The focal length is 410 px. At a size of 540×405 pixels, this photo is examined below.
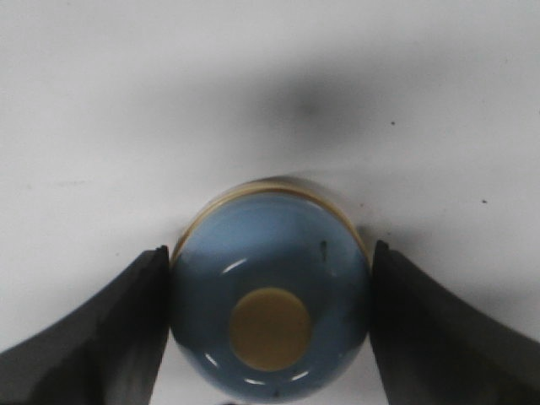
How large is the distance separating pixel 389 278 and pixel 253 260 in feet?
0.11

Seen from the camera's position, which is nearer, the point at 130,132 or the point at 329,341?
the point at 329,341

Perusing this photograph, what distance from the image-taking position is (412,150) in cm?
14.0

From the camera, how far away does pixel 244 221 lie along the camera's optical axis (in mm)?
105

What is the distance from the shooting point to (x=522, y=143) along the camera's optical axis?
0.14 m

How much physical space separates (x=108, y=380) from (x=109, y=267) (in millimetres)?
70

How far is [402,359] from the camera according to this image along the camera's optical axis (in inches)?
3.80

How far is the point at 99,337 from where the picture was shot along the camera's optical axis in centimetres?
7.6

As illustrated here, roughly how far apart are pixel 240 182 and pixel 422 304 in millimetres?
74

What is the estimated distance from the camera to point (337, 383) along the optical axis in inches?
5.69

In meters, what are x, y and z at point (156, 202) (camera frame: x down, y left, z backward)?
(0.007, 0.039, -0.142)

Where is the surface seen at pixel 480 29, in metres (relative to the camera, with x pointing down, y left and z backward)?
(-0.051, -0.069, -0.137)

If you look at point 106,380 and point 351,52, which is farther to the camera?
point 351,52

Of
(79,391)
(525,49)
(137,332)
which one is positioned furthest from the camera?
(525,49)

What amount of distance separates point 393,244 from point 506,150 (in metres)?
0.05

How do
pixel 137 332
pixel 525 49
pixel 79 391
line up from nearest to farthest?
pixel 79 391 < pixel 137 332 < pixel 525 49

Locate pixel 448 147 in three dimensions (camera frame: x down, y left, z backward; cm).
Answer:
(-1.2, -5.9, -13.9)

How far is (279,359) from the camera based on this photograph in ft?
0.32

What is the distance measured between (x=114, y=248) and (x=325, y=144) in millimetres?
81

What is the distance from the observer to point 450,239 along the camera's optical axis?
0.14 metres

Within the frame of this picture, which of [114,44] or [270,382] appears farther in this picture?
[114,44]

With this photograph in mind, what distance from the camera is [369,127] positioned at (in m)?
0.14

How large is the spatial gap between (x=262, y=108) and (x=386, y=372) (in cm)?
8.7
